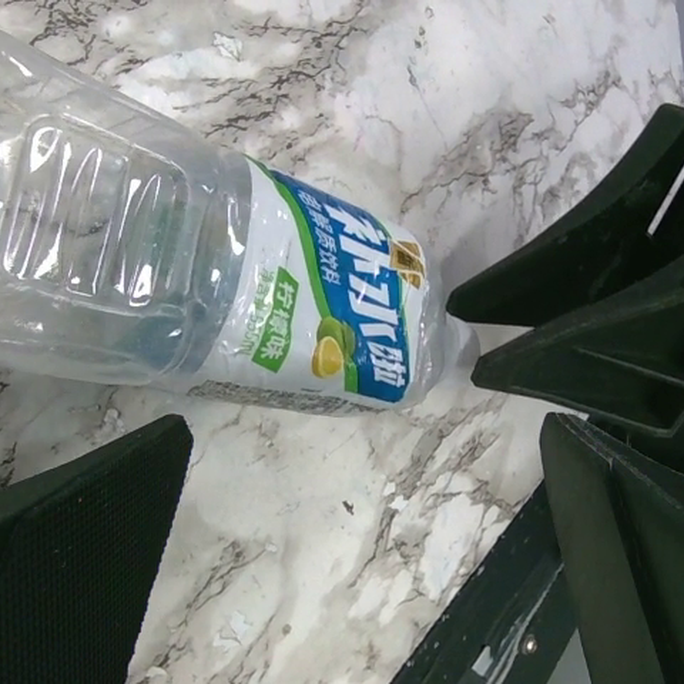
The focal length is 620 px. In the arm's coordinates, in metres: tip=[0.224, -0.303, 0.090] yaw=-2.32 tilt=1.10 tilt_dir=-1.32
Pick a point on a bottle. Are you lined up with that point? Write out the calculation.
Bottle: pixel (61, 242)
Spot straight below the gripper: (185, 401)
Error right in the image ≈ -0.057 m
Error up in the image ≈ 0.041 m
Image right, in the arm's axes = (cos(yaw), sin(yaw)) = (cos(-2.32), sin(-2.32)) = (-0.681, -0.732)
Image up, in the arm's axes = (-sin(yaw), cos(yaw)) = (0.732, -0.681)
Move = error right * image right + error up * image up = -0.057 * (-0.681, -0.732) + 0.041 * (0.732, -0.681) = (0.069, 0.014) m
Goal = tip + move = (0.224, -0.303) + (0.069, 0.014) = (0.293, -0.289) m
Distance to move = sqrt(0.069^2 + 0.014^2) = 0.070 m
Lined up (within 0.02 m)? 0.070 >= 0.02, so no
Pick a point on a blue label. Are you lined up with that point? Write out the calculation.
Blue label: pixel (344, 235)
Spot straight below the gripper: (185, 401)
Error right in the image ≈ 0.012 m
Error up in the image ≈ 0.049 m
Image right, in the arm's axes = (cos(yaw), sin(yaw)) = (cos(-2.32), sin(-2.32)) = (-0.681, -0.732)
Image up, in the arm's axes = (-sin(yaw), cos(yaw)) = (0.732, -0.681)
Move = error right * image right + error up * image up = 0.012 * (-0.681, -0.732) + 0.049 * (0.732, -0.681) = (0.028, -0.042) m
Goal = tip + move = (0.224, -0.303) + (0.028, -0.042) = (0.252, -0.345) m
Distance to move = sqrt(0.028^2 + (-0.042)^2) = 0.050 m
Lined up (within 0.02 m)? 0.050 >= 0.02, so no
